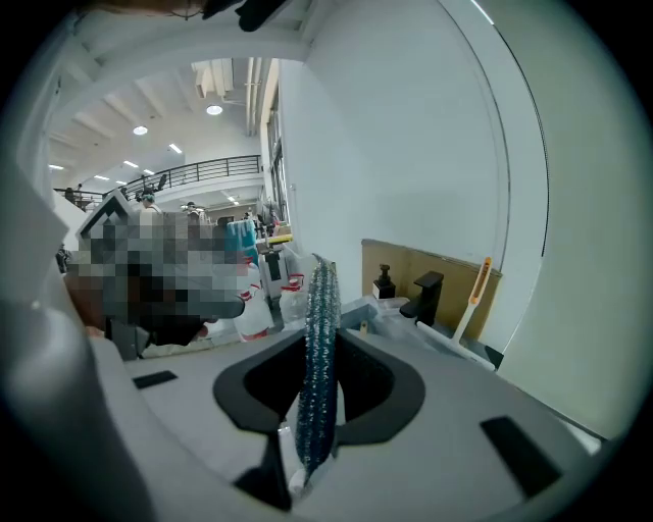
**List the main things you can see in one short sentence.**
There is a dark gripper, a shiny blue-green object, a black pump-top bottle, a stick with an orange end, white containers, a tan panel and a railing.

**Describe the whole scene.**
A wide, round-edged view shows a dark gripper with a long, shiny blue-green object in the middle. Behind it are a white wall, a tan panel with some black items by it, and white containers with red parts. On the left is a blurred-out area, with an upper level and a railing in the background of a bright indoor space.

**How much depth separates the point seen at (321,296) from the spot at pixel (425,169) in inches?**
About 12.3 in

**Is the spot at pixel (267,158) nearer to the point the photo was taken from than the spot at pixel (272,245)? Yes or no?**
No

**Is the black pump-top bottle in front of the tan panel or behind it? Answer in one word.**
Front

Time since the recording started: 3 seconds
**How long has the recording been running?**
3 seconds

